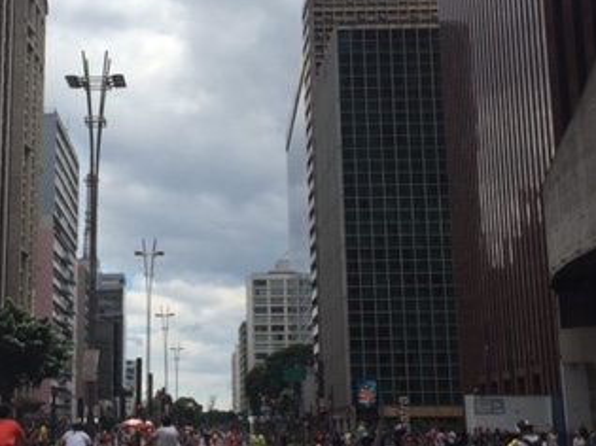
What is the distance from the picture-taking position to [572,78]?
6243 cm

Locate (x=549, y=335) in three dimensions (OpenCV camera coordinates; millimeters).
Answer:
(14946, 6727, 62196)

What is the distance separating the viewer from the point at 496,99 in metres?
74.3

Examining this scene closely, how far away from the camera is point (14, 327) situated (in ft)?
241

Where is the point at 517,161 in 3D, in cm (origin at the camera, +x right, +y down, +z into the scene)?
(1451, -412, 6880)

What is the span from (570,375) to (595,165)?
1891cm

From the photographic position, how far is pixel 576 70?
6264cm

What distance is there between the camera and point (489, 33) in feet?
251

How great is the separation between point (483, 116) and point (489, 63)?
4155mm

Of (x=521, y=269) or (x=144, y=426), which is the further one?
(x=521, y=269)

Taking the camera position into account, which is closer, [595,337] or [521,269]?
[595,337]

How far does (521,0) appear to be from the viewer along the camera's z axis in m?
68.5

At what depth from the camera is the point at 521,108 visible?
6805 centimetres

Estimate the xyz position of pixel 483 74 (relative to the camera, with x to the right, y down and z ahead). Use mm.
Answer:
(13952, -11299, 77902)

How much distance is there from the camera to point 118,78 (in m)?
29.5

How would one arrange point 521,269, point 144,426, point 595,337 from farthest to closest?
point 521,269 > point 595,337 > point 144,426

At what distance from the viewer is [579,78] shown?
62511mm

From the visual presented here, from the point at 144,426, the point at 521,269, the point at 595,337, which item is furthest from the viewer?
the point at 521,269

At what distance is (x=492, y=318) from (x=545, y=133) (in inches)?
649

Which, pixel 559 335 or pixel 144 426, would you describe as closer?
pixel 144 426

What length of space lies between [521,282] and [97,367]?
4081 cm

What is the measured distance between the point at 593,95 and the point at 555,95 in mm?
17469

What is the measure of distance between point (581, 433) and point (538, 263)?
2756 centimetres
